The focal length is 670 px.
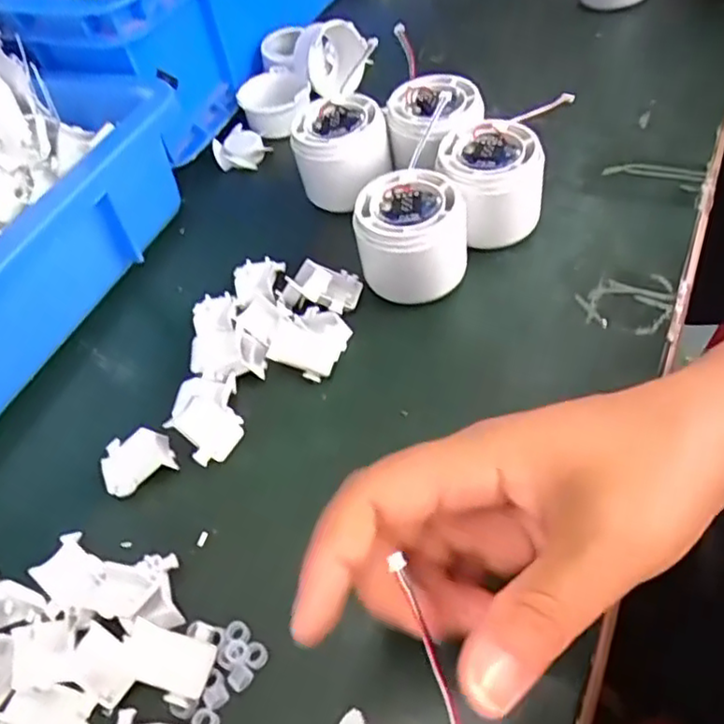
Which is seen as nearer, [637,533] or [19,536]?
[637,533]

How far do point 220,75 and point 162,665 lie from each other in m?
0.401

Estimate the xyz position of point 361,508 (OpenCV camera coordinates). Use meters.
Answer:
(0.000, 0.044, 0.201)

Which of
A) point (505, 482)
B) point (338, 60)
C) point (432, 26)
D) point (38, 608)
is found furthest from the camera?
point (432, 26)

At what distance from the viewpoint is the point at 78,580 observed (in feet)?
0.938

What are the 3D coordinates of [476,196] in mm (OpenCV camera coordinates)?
(60, -87, 353)

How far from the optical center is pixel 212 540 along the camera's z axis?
0.991ft

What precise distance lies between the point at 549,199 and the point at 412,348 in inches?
4.91

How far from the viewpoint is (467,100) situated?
15.66 inches

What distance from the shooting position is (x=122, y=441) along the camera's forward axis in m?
0.329

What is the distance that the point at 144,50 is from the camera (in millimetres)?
416

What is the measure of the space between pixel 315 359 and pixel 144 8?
0.786 feet

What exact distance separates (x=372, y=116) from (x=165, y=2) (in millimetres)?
150

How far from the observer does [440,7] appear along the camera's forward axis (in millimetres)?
608

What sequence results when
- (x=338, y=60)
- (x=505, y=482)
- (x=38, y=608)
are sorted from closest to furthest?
(x=505, y=482), (x=38, y=608), (x=338, y=60)

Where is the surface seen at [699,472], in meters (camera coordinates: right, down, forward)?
(0.104, 0.034, 0.206)

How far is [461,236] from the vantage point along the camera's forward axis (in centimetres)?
35.2

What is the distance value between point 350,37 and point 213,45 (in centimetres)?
10.2

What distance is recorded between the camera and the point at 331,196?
1.360 feet

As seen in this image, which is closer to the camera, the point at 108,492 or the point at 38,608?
the point at 38,608

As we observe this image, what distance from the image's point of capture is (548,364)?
35.5 cm

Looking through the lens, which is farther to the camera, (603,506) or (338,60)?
(338,60)

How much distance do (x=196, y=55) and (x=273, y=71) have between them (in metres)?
0.063
